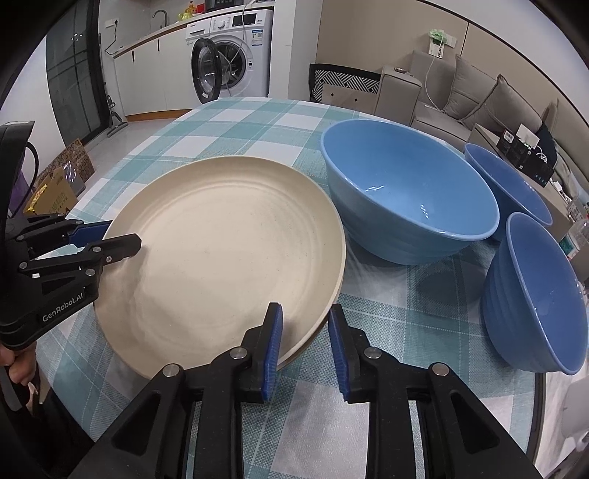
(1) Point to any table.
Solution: [392, 325]
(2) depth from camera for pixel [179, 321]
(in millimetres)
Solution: 141 millimetres
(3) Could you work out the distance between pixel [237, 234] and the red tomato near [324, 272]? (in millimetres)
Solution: Red tomato not found
